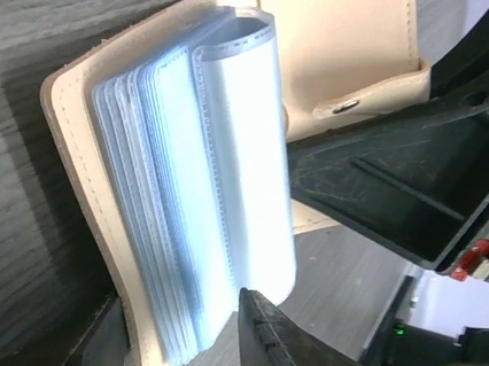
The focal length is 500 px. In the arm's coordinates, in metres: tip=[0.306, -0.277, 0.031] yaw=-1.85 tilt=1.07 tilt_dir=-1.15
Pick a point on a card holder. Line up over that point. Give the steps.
Card holder: at (344, 25)
Spot straight below the gripper: (177, 293)
Offset right in the picture ≈ 0.079 m
Offset up in the picture ≈ 0.083 m
Picture right, in the arm's axes = (cos(yaw), sin(yaw)) = (cos(-1.85), sin(-1.85)) = (-0.276, -0.961)
Picture up, in the arm's axes = (-sin(yaw), cos(yaw)) = (0.961, -0.276)
Move = offset right × picture right + offset up × picture up = 0.079 × (-0.276, -0.961) + 0.083 × (0.961, -0.276) = (0.058, -0.099) m
Target = tip + move = (0.306, -0.277) + (0.058, -0.099) = (0.364, -0.376) m
Length of the move = √(0.058² + (-0.099)²) = 0.115 m
Lined up already (within 0.02 m)? 0.115 ≥ 0.02, so no
